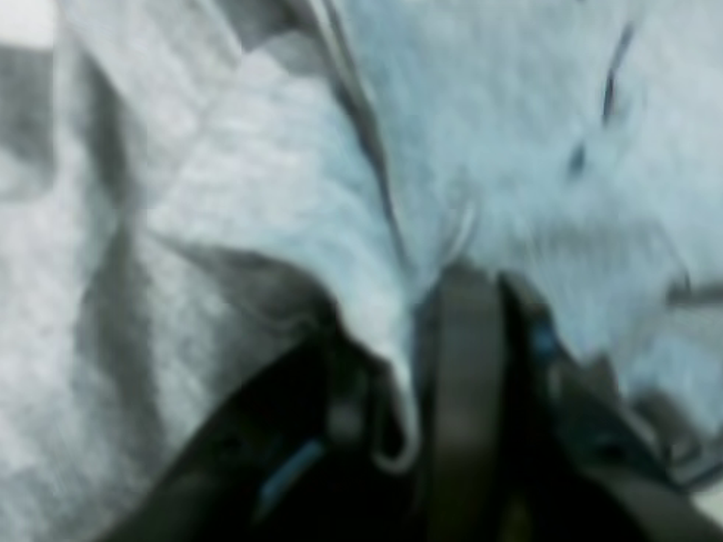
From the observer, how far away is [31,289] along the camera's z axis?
0.567 feet

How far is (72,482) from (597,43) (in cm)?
17.7

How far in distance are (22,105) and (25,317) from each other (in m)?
0.043

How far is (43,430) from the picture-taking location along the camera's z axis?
17.0 cm

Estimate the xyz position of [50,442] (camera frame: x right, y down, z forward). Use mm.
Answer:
(-64, 36, 170)

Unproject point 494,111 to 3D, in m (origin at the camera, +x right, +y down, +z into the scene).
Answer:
(0.035, -0.040, 0.210)

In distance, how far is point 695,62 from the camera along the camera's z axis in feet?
0.791

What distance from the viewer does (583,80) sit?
8.77 inches

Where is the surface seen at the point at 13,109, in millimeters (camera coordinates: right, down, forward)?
(-70, -32, 178)

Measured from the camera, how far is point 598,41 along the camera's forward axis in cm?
23.0

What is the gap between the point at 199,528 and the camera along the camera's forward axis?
74 millimetres

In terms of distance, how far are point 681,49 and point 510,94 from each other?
68 mm

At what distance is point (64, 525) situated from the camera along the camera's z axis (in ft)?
0.554

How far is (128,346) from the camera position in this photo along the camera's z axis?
165mm

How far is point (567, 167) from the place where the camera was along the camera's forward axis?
213 mm
